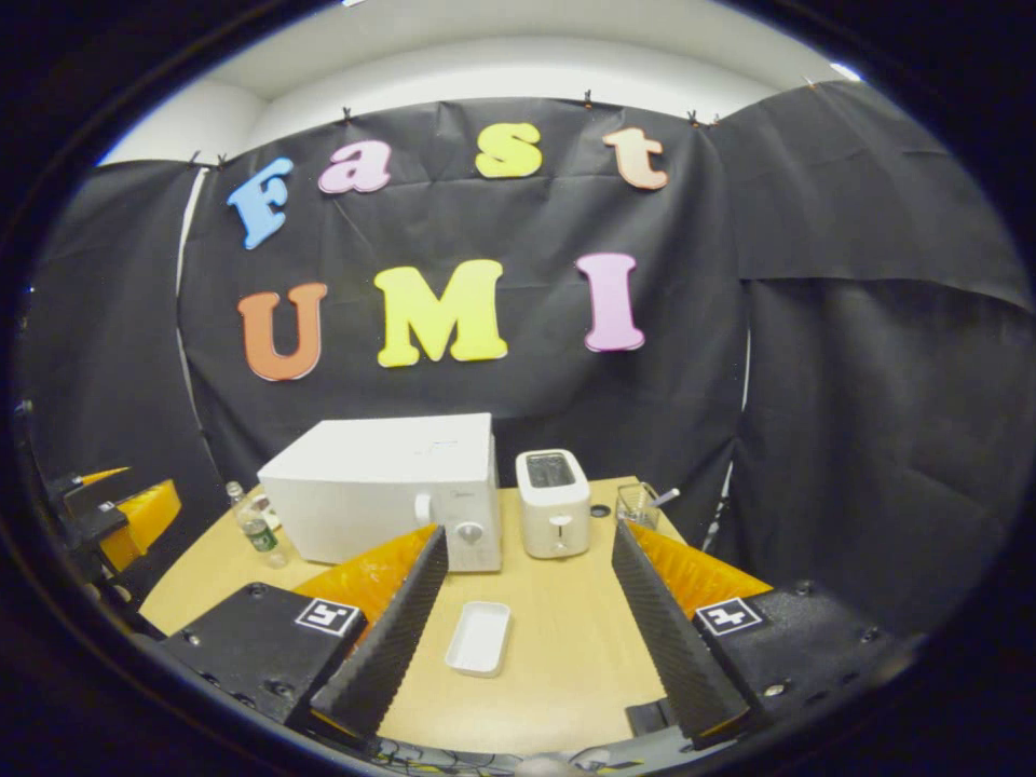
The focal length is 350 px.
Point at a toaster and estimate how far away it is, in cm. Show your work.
Location: (553, 502)
Edge pixels: (521, 507), (589, 500)
Apparent span = √((589 − 521)² + (507 − 500)²) = 68 px
Actual span ≈ 11.4 cm
Distance = focal length × actual span ÷ apparent span = 350 × 11.4 ÷ 68 = 58.7 cm
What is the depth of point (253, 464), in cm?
81.3
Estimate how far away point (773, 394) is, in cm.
78.9
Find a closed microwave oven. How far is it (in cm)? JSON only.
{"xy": [380, 486], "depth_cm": 46.2}
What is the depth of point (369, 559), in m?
0.104
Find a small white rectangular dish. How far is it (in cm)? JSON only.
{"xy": [478, 637], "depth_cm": 38.3}
